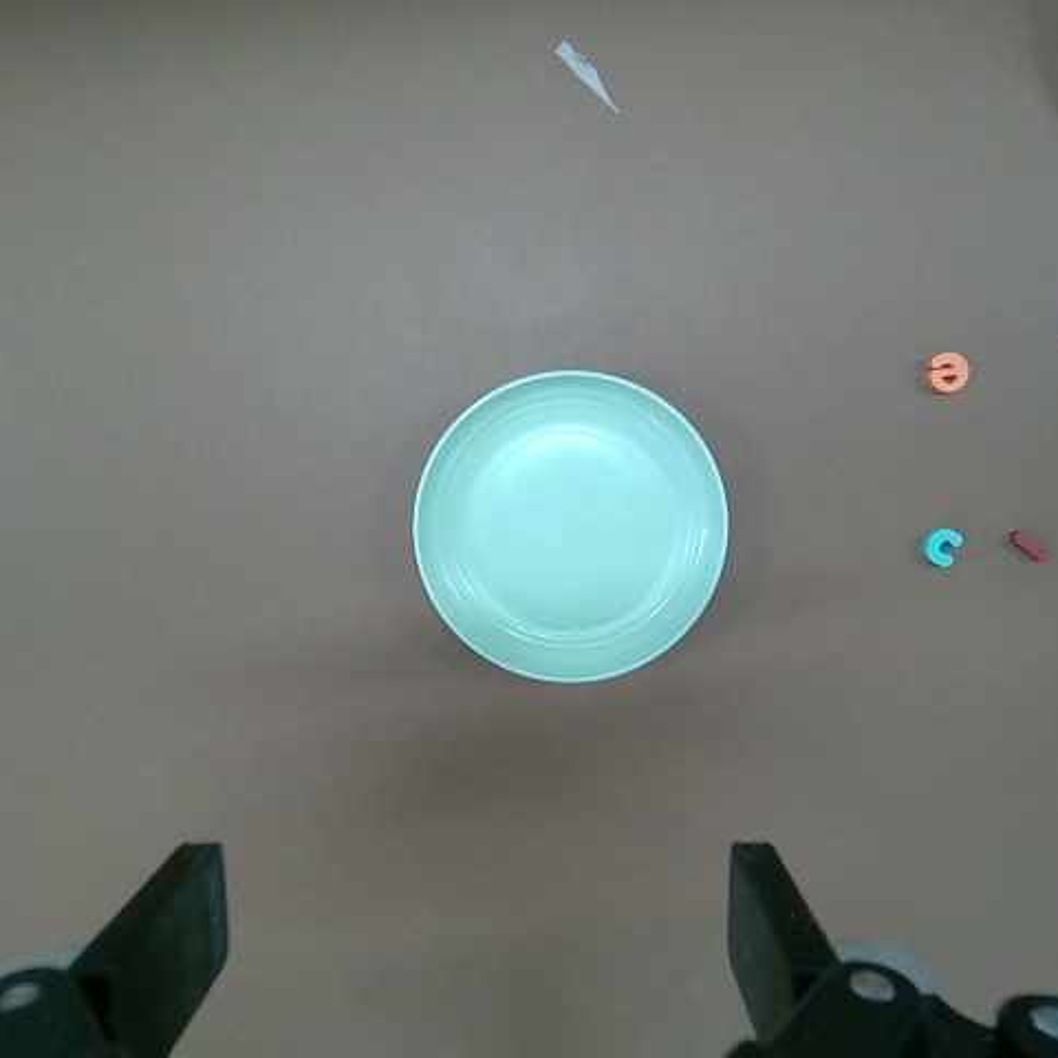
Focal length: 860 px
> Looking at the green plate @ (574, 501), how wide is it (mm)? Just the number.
195
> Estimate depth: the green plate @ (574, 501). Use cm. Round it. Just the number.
56
